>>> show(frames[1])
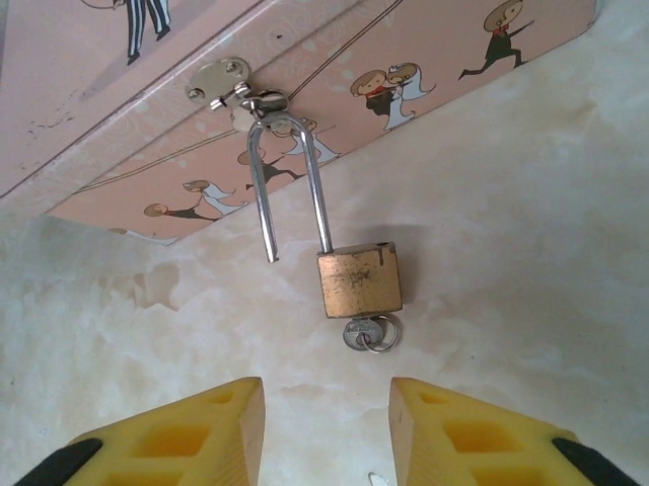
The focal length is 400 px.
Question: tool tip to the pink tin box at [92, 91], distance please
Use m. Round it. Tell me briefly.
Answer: My estimate: 0.13 meters.

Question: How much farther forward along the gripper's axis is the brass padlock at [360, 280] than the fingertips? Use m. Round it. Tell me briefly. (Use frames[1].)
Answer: 0.06 meters from the fingertips.

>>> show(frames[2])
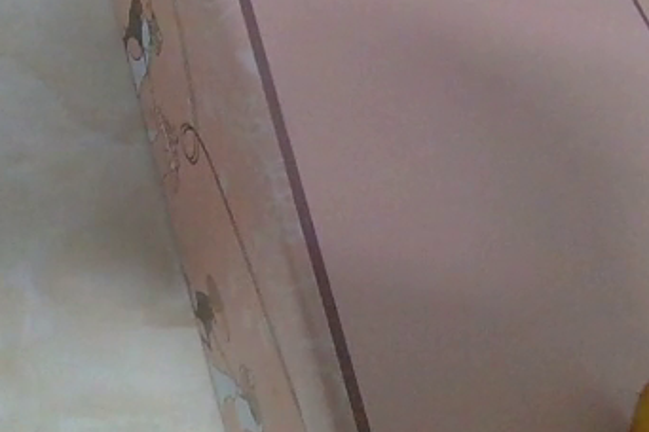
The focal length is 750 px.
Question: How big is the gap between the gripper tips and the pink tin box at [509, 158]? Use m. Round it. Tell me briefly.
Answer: Close to 0.05 meters.

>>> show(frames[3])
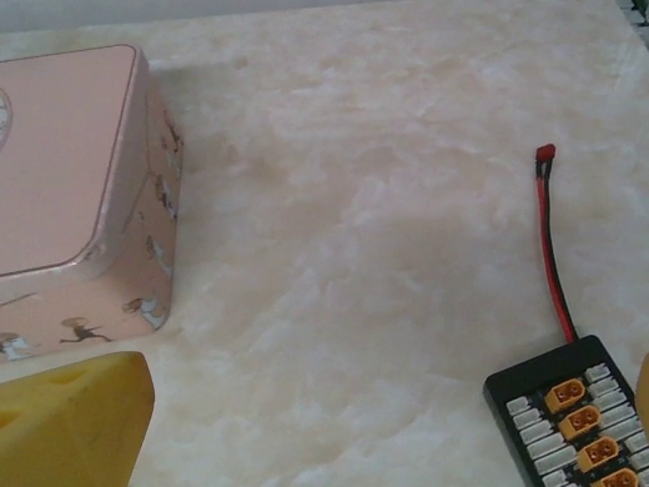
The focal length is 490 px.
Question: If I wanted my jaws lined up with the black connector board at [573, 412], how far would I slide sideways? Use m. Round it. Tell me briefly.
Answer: From here, 0.09 meters to the right.

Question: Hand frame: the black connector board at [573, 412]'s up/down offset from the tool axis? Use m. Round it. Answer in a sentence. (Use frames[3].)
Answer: Moving 0.13 meters down aligns it.

